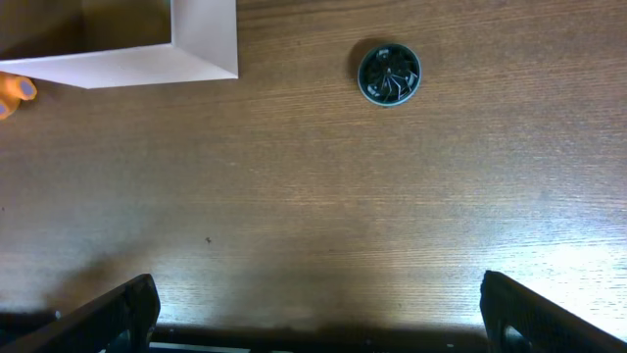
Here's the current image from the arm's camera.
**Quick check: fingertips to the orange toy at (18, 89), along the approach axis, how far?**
Roughly 11 inches.

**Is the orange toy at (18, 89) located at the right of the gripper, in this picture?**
No.

